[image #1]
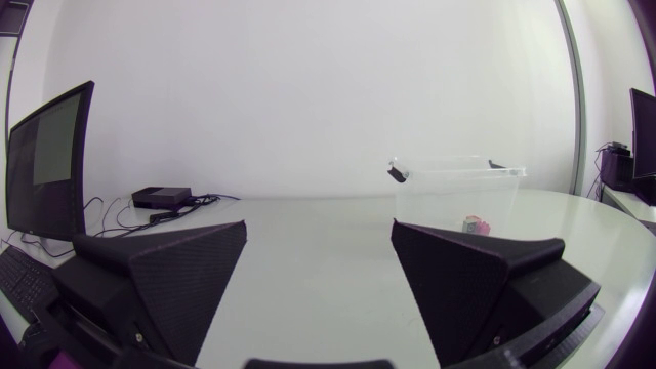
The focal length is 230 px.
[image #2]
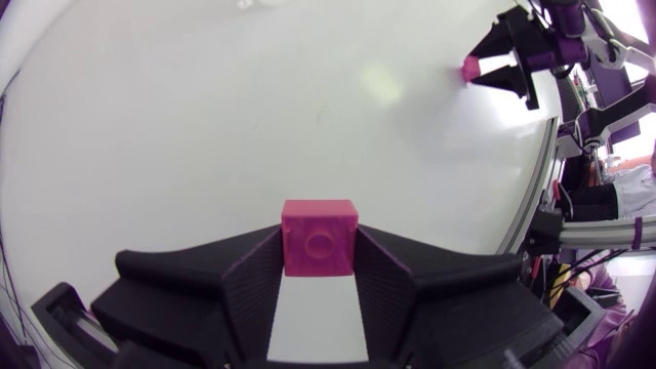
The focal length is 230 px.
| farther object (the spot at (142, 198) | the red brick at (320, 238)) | the spot at (142, 198) |
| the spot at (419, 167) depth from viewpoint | 25.2 cm |
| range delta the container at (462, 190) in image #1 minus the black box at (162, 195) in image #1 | -32.4 cm |
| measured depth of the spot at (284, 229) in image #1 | 57.5 cm |
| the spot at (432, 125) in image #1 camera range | 75.0 cm |
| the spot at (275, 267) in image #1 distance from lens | 40.5 cm |
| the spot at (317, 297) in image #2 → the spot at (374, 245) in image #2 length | 17.1 cm |
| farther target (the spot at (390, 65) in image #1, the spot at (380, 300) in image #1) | the spot at (390, 65) in image #1 |
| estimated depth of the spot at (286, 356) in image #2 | 19.0 cm |
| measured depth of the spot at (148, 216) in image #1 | 62.1 cm |
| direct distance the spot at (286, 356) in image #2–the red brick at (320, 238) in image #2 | 20.3 cm |
